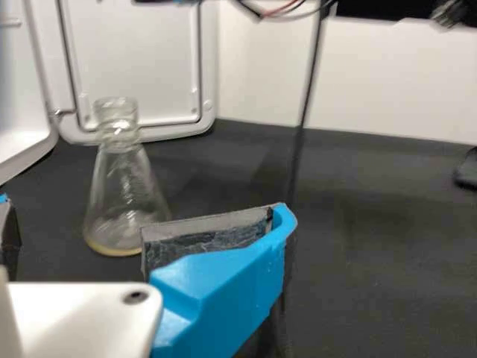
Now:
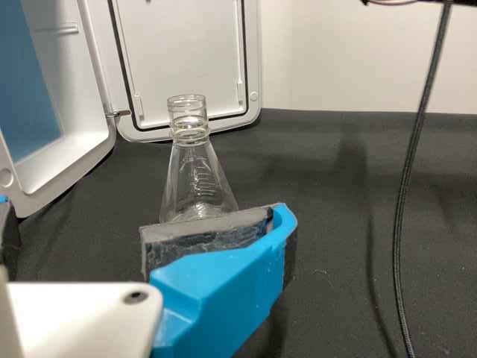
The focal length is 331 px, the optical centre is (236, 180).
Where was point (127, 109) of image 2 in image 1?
[72, 108]
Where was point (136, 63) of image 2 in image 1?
[84, 62]
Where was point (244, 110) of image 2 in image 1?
[196, 119]
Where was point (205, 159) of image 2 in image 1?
[135, 166]
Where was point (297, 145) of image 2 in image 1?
[245, 157]
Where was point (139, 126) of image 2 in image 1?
[84, 127]
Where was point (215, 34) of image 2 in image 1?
[169, 40]
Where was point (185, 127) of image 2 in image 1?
[114, 131]
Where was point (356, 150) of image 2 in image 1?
[301, 165]
